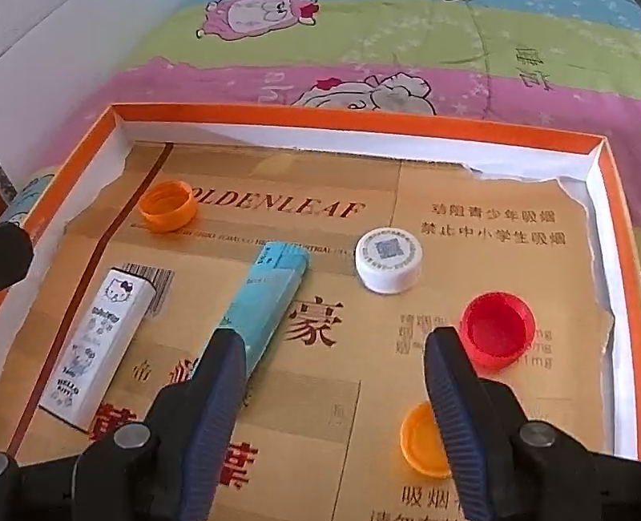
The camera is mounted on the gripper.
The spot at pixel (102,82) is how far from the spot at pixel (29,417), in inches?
It comes to 12.5 in.

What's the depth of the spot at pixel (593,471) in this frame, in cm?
6.9 cm, roughly.

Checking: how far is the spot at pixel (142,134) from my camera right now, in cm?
Looks like 30.3 cm.

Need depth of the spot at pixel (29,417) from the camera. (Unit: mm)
That's 199 mm.

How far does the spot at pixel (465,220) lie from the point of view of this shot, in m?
0.241 m.

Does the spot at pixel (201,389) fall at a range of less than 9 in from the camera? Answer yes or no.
yes

